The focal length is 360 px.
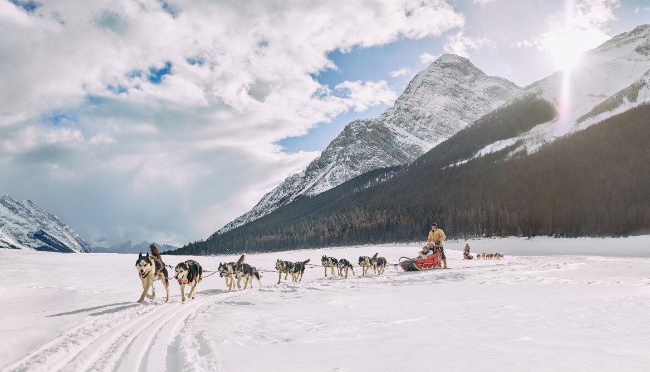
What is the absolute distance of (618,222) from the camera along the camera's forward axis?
7183 cm

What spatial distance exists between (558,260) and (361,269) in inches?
728

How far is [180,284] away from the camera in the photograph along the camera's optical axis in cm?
1289

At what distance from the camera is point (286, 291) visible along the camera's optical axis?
574 inches

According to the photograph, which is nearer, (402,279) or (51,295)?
(51,295)

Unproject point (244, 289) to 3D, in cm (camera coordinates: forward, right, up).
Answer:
(1615, -358, -462)

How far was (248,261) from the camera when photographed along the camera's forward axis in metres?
36.7

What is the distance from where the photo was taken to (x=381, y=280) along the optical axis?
18323 millimetres

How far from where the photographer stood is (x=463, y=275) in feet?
63.2

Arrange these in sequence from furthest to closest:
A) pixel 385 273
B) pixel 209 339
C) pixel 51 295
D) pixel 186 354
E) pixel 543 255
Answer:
1. pixel 543 255
2. pixel 385 273
3. pixel 51 295
4. pixel 209 339
5. pixel 186 354

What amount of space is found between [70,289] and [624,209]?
93078 mm

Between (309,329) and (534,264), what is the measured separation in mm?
26484

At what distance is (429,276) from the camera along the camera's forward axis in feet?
63.5

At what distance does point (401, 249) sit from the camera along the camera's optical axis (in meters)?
58.2

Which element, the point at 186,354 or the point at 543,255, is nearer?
the point at 186,354

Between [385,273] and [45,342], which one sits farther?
[385,273]

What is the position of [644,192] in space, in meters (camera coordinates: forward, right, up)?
(75.99, 67.54, -1.38)

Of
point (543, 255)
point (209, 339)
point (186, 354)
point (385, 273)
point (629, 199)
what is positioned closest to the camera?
point (186, 354)

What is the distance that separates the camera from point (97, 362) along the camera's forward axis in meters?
5.33

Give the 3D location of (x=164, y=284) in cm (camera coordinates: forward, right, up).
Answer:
(1324, -582, -358)

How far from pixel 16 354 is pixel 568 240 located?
89097 millimetres

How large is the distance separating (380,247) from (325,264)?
39072mm

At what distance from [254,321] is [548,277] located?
49.6ft
